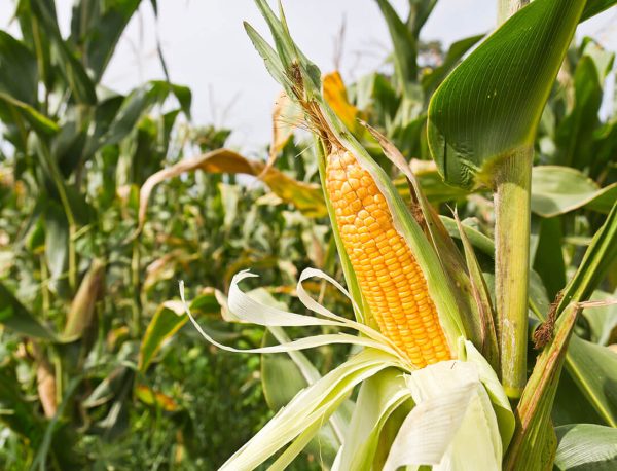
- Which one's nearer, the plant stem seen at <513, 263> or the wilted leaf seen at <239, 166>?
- It's the plant stem.
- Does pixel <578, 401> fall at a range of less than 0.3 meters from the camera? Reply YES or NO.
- NO
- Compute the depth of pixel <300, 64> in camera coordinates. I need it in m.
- About 0.562 meters.
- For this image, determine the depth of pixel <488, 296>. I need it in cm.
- The depth is 55.6 centimeters.
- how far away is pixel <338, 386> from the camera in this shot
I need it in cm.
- Estimated at 57.2 centimeters.
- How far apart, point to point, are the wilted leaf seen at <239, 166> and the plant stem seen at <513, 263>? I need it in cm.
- My estimate is 48.7 centimeters.
